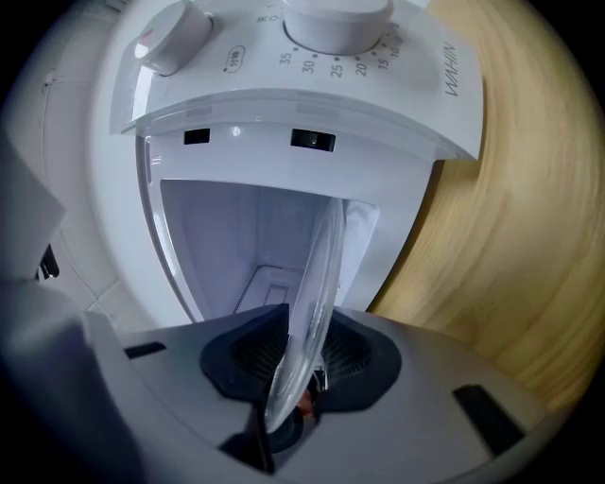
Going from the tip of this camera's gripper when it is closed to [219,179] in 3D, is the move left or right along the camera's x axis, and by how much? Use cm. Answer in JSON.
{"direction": "left", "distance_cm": 4.7}

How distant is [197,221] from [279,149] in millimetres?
139

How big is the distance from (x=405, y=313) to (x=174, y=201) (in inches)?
8.95

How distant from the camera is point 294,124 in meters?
0.06

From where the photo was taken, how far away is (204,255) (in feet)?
0.58

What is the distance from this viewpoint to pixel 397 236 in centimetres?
9.1

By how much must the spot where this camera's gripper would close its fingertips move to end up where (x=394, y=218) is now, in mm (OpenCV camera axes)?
(70, -66, -21)

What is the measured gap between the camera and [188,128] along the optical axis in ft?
0.22

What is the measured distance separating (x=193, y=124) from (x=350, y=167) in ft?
0.34

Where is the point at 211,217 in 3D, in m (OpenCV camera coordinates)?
(-0.124, -0.028, 0.177)

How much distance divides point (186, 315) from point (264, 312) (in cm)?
20.0

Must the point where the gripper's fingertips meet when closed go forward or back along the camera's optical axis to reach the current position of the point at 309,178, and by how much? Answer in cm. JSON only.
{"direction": "back", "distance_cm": 2.7}

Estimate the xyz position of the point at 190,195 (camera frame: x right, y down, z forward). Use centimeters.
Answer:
(-11.8, -4.6, 12.7)

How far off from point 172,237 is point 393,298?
219mm

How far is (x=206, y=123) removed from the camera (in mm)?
64

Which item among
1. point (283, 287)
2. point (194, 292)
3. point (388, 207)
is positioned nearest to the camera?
point (388, 207)

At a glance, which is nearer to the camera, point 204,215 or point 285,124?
point 285,124

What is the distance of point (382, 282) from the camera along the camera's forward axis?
0.366ft

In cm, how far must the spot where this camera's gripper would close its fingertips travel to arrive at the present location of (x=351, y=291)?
5.3

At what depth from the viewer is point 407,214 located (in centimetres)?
8.3

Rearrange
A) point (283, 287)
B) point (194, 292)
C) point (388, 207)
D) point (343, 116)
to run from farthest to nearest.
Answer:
point (283, 287) → point (194, 292) → point (388, 207) → point (343, 116)

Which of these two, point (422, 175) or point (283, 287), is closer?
point (422, 175)

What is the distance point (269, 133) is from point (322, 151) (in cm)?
3.2

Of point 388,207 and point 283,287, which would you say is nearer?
point 388,207

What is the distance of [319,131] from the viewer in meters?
0.07

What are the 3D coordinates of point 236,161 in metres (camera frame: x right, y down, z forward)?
(-0.040, -0.048, 0.078)

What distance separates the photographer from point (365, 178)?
0.251 feet
